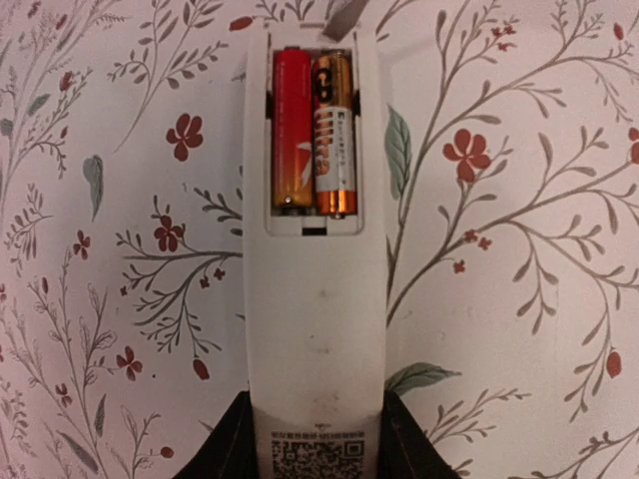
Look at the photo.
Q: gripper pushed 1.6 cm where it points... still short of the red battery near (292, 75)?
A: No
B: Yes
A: B
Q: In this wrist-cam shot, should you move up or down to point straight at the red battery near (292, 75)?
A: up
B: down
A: A
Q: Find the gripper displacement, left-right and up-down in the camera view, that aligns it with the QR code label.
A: left 0.2 cm / down 0.5 cm
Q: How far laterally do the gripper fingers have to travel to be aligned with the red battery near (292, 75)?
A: left 0.7 cm
